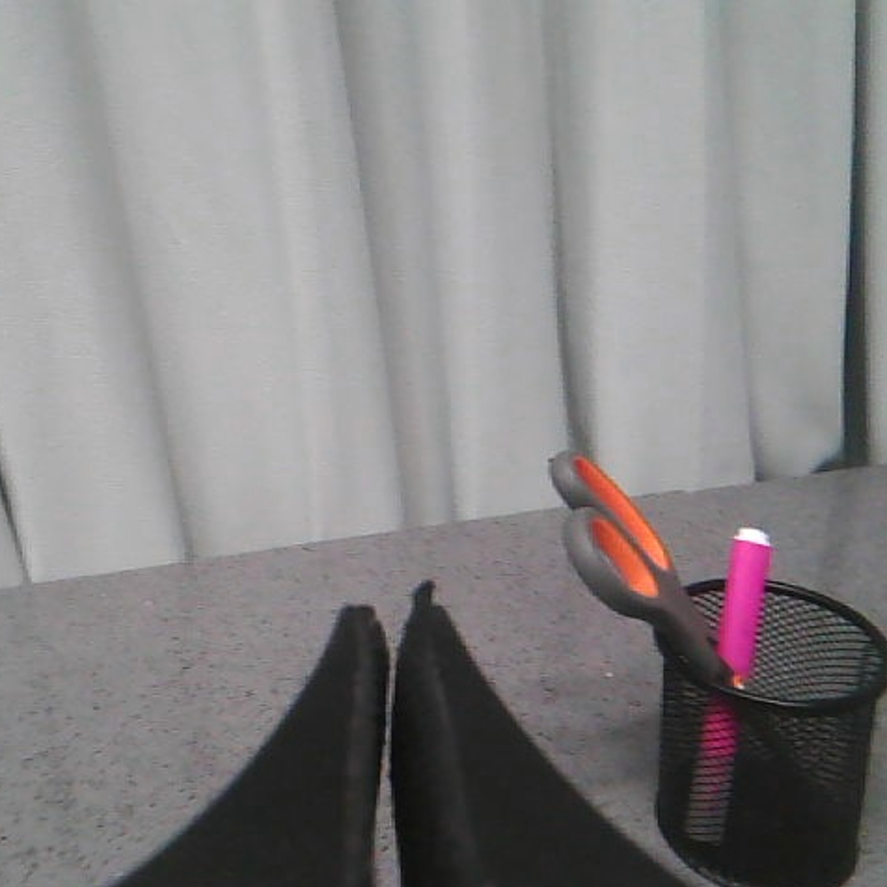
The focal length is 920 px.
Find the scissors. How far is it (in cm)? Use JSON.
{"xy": [617, 550], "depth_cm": 35.6}
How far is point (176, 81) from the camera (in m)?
0.57
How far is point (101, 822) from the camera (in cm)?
42.5
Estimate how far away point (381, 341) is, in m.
0.63
